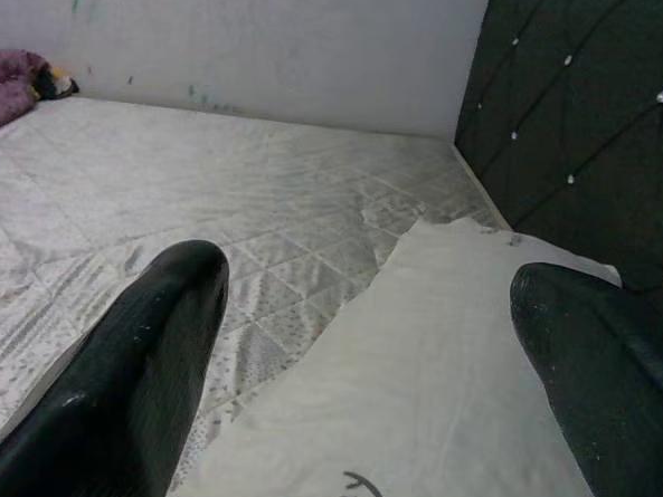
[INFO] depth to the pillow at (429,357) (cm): 41.9
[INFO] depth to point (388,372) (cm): 40.9
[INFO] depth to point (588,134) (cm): 73.5
